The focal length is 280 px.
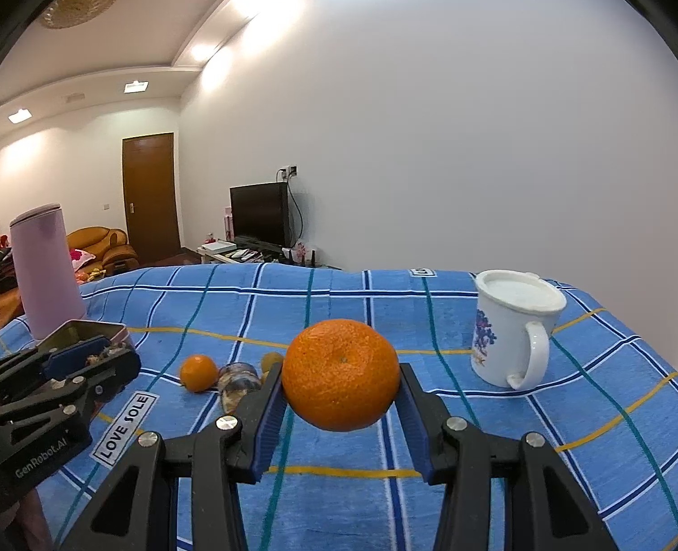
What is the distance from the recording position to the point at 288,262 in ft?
5.429

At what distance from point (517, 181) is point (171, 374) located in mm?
1206

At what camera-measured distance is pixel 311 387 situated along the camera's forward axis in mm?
90

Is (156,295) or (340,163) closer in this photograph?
(156,295)

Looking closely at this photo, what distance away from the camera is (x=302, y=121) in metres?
1.618

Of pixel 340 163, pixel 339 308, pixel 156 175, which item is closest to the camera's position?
pixel 339 308

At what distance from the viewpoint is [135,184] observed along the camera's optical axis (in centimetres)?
318.3

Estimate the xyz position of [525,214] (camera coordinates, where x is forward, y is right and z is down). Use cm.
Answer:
(90.1, 73.9, -26.0)

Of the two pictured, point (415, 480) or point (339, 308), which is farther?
point (339, 308)

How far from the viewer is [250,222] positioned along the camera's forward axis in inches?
80.54

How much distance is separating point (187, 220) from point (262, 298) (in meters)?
3.972

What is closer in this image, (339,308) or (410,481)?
(410,481)

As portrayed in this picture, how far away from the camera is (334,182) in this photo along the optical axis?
155.9 centimetres

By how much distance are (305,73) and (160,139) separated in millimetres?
3227

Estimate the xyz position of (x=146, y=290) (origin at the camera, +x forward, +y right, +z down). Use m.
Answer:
(0.366, -0.308, 0.017)

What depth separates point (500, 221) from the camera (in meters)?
0.987

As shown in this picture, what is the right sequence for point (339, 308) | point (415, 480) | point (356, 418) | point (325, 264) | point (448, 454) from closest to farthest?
1. point (448, 454)
2. point (356, 418)
3. point (415, 480)
4. point (339, 308)
5. point (325, 264)

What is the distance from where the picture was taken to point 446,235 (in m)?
1.174

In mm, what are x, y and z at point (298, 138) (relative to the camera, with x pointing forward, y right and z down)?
(1674, -267, -921)

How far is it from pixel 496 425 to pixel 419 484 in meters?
0.090

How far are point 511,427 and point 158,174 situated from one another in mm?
4715

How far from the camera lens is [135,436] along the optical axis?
0.154 metres

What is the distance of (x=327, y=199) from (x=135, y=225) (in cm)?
348.1
